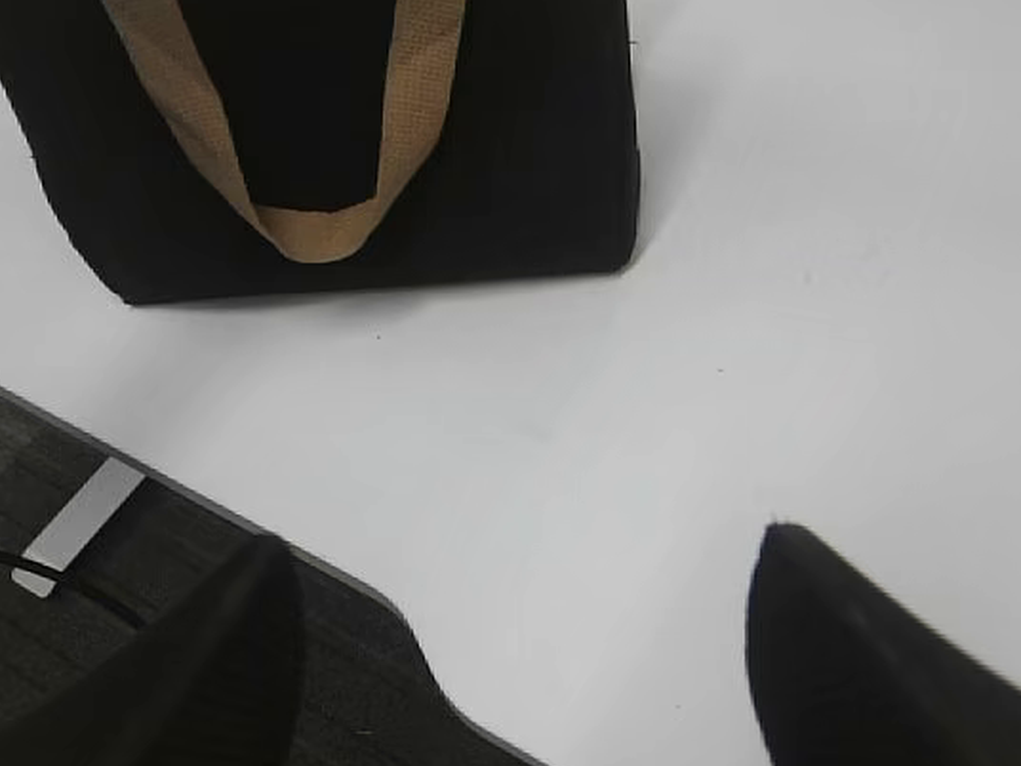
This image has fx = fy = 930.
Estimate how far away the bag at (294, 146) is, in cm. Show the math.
Physical size ≈ 23.5 cm
Opposite edges: (29, 146), (637, 146)
Size in pixels = 637 − 29 = 608 px
Depth = focal length × physical size / size in pixels = 930 × 23.5 / 608 = 35.9 cm
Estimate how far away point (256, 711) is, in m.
0.102
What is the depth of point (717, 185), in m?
0.443
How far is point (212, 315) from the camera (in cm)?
42.9
